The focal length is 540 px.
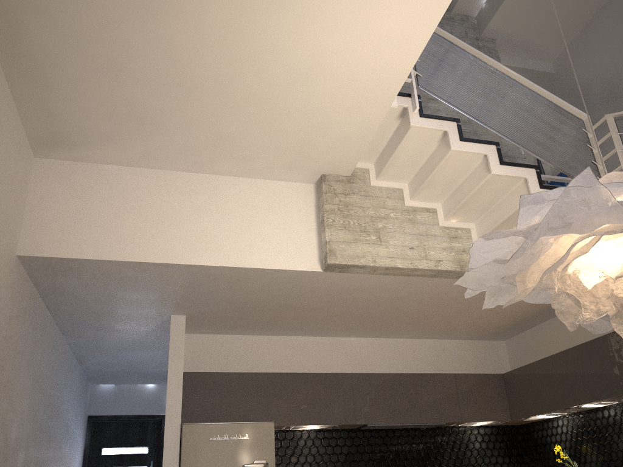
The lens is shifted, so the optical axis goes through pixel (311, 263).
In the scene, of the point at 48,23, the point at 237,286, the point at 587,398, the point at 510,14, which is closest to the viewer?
the point at 48,23

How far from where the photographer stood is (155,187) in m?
4.29

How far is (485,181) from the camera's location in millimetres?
4054

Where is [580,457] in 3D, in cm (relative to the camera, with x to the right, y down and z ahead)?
(269, 195, 539)

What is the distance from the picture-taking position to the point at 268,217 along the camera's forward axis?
4.44m

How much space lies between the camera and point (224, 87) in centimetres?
353

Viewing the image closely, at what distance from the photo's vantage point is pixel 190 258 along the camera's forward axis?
4.12 meters

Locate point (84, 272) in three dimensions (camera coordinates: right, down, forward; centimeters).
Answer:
(-174, 7, 413)

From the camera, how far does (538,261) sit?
6.12ft

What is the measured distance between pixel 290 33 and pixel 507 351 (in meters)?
5.00

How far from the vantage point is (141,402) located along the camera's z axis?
7.98 metres

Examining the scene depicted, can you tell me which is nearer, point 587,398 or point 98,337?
point 587,398

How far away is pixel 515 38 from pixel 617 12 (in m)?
0.95

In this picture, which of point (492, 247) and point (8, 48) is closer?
point (492, 247)

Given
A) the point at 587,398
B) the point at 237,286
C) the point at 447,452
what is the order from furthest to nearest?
1. the point at 447,452
2. the point at 587,398
3. the point at 237,286

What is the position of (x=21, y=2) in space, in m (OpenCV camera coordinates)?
(-1.54, -1.39, 2.87)

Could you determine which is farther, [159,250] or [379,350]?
[379,350]

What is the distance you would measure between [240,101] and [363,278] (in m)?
1.78

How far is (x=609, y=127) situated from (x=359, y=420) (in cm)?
348

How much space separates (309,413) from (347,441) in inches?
25.5

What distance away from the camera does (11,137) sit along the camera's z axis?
3.55 meters

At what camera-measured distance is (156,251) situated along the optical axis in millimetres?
4076

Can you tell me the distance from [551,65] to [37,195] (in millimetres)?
5521
